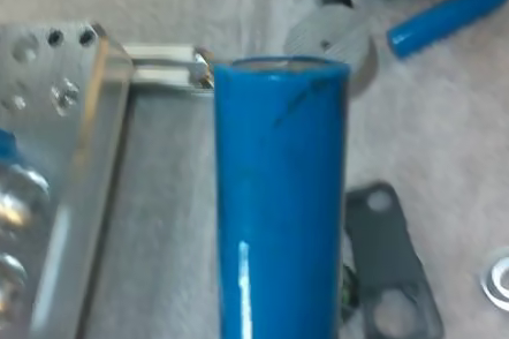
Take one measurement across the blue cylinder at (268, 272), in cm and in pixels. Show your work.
True span ~ 1.4 cm
Endpoints: (220, 272), (339, 272)
Span in the image = 339 - 220 = 119 px
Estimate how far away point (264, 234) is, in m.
0.078
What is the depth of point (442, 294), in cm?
36.6
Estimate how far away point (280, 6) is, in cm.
43.6
